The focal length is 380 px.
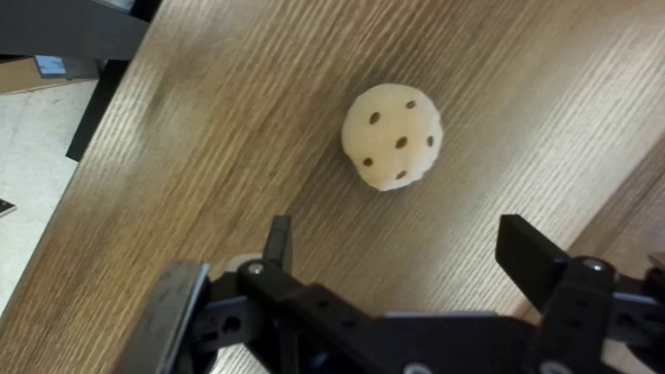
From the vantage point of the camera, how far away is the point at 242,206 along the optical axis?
22.0cm

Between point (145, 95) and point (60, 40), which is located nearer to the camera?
point (145, 95)

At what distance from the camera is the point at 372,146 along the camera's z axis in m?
0.20

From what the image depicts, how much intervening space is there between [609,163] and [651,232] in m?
0.07

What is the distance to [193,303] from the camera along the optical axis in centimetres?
9.6

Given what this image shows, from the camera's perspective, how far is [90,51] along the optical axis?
54.8cm

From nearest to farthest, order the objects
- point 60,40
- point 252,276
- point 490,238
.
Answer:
point 252,276 < point 490,238 < point 60,40

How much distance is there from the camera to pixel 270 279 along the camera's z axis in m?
0.11

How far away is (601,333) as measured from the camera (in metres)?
0.08

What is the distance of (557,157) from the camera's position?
0.24 meters

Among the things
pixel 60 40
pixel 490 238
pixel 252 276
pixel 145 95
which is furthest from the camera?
pixel 60 40

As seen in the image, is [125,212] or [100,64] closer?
[125,212]

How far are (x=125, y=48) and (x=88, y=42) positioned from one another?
0.15 meters

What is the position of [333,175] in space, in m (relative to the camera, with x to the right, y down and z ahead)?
(0.000, -0.007, 0.222)

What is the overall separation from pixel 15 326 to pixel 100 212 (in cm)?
8.6

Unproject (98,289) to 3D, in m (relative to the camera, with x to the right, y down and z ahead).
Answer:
(-0.135, 0.058, 0.220)

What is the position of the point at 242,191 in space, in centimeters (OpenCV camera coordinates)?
(-5.1, 0.2, 21.7)

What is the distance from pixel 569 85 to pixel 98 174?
0.888 ft

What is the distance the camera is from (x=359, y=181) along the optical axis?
225mm

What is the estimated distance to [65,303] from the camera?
219 millimetres

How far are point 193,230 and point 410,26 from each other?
16.5 centimetres

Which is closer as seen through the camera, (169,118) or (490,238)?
(169,118)
